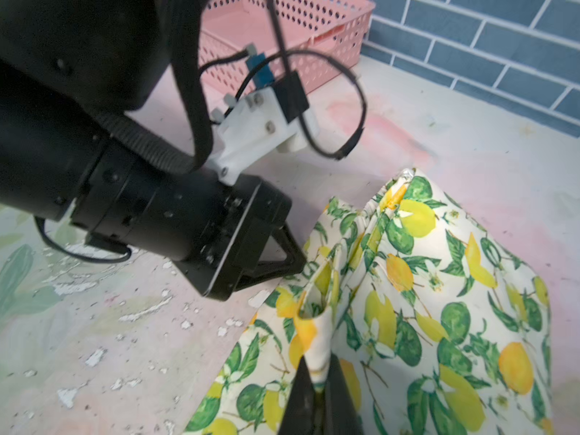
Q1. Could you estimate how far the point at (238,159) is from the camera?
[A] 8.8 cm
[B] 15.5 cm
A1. [B]

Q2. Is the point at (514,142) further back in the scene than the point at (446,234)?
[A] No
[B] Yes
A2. [B]

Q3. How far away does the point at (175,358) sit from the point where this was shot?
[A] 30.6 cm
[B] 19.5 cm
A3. [B]

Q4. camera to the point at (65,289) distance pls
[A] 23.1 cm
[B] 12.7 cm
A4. [A]

